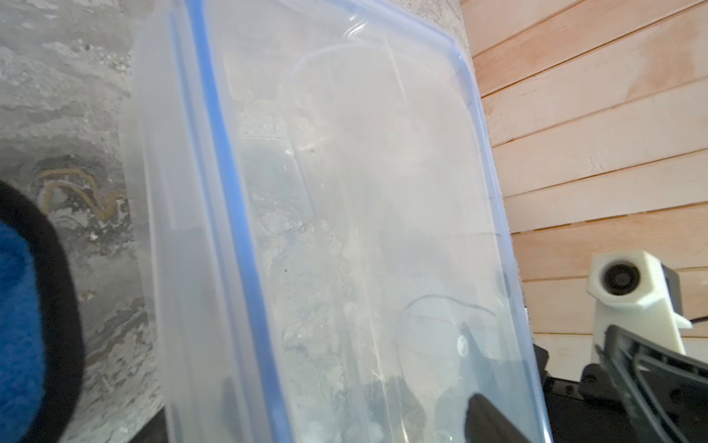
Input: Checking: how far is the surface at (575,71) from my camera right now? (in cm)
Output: Roughly 43.0 centimetres
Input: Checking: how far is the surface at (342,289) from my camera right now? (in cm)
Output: Roughly 20.4 centimetres
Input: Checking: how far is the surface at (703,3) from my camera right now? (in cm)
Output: Roughly 36.3 centimetres
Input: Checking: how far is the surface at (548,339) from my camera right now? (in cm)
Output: Roughly 50.7 centimetres
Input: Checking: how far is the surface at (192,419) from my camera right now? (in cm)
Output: Roughly 9.2 centimetres
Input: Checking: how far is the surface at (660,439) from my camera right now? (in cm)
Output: Roughly 13.9 centimetres
